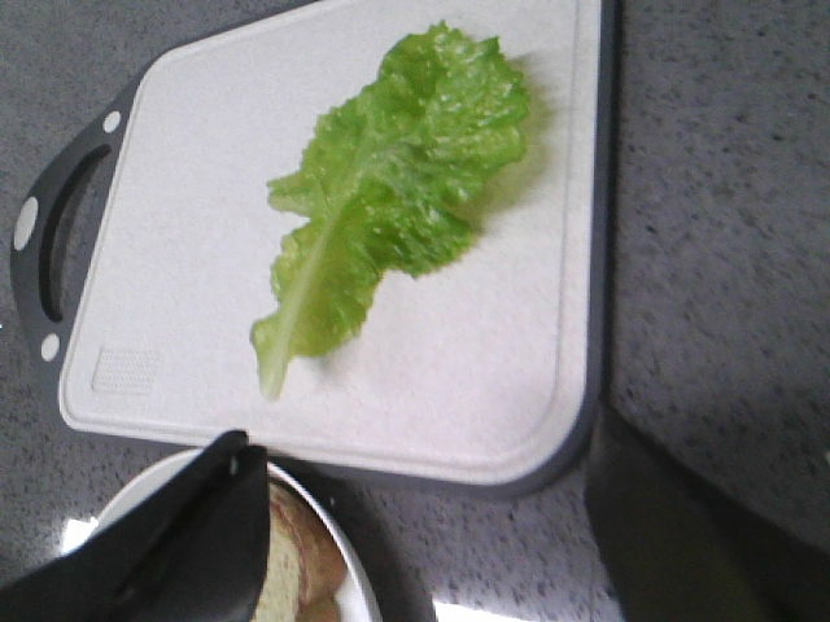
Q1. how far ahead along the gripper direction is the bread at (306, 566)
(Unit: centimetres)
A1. 8 cm

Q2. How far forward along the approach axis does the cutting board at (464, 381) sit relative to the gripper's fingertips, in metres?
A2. 0.12 m

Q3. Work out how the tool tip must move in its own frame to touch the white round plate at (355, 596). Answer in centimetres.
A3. 2 cm left; 11 cm down; 8 cm forward

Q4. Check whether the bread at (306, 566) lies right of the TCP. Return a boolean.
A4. false

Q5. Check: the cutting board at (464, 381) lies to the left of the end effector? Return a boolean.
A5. false

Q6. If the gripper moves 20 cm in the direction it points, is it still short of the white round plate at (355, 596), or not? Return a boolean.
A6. false

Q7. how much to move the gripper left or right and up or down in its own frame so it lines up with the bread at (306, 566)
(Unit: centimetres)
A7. 4 cm left; 10 cm down

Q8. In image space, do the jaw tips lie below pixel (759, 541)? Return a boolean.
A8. false

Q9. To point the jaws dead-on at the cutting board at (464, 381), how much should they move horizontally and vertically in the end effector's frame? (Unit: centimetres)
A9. 2 cm right; 4 cm down

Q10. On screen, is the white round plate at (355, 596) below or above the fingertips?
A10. below

